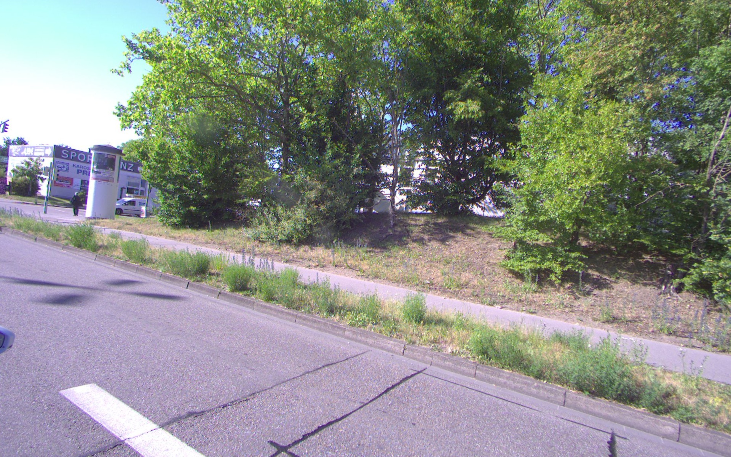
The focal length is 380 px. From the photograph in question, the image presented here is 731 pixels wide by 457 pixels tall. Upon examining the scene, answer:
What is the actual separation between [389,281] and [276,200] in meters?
6.99

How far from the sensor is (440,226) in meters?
14.2

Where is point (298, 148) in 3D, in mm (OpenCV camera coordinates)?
(-3004, -3792, 16408)

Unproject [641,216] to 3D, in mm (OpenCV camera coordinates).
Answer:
(6620, -506, 9076)

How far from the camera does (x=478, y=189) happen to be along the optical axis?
16.3 metres

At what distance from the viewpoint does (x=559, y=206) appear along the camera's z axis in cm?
914

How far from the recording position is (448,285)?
9888 millimetres

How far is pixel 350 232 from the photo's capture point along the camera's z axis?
14627 mm

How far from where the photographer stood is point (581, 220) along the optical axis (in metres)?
10.5

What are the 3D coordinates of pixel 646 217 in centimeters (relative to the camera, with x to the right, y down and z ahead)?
(787, -58, 1058)

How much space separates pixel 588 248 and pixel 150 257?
12.3 metres

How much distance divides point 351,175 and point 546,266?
8554mm

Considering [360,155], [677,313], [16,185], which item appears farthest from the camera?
[16,185]

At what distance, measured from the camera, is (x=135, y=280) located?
806 centimetres

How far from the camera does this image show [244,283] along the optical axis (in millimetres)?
7423

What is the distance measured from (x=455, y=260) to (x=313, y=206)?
5.32 m

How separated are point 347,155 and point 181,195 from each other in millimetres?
7550

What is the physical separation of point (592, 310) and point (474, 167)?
704 centimetres

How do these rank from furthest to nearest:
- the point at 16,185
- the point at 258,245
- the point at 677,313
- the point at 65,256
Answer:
the point at 16,185 > the point at 258,245 > the point at 65,256 > the point at 677,313

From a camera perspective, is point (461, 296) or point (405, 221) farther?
point (405, 221)

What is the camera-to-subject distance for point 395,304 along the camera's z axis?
23.9 ft

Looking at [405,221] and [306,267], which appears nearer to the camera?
[306,267]

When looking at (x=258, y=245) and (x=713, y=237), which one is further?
(x=258, y=245)
